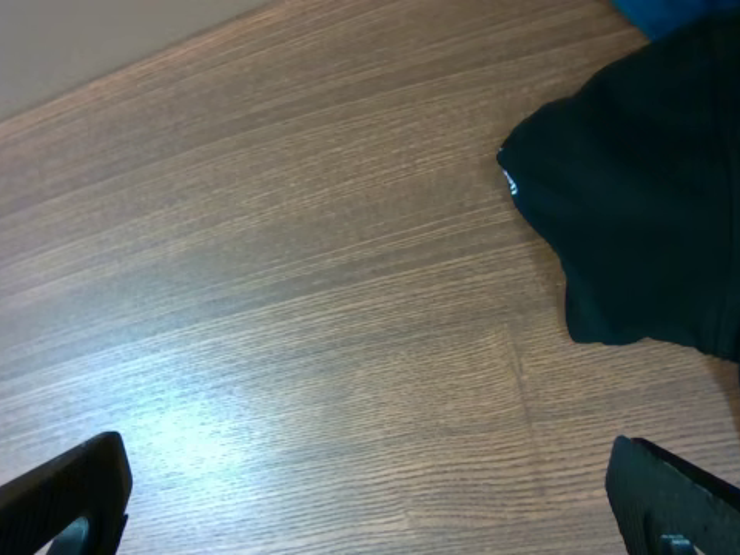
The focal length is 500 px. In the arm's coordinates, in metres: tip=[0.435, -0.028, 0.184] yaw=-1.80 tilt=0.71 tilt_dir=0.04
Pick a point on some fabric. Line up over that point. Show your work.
Fabric: pixel (689, 171)
Spot straight below the gripper: (459, 425)
Gap right in the picture ≈ 0.125 m
Gap up in the picture ≈ 0.129 m
Picture right, in the arm's axes = (cos(yaw), sin(yaw)) = (cos(-1.80), sin(-1.80)) = (-0.227, -0.974)
Picture up, in the arm's axes = (-sin(yaw), cos(yaw)) = (0.974, -0.227)
Move = gap right × picture right + gap up × picture up = 0.125 × (-0.227, -0.974) + 0.129 × (0.974, -0.227) = (0.097, -0.151) m
Target = tip + move = (0.435, -0.028) + (0.097, -0.151) = (0.532, -0.179) m
Distance to move = √(0.097² + (-0.151)²) = 0.179 m
Lined up before moving (within 0.02 m)? 0.179 ≥ 0.02, so no
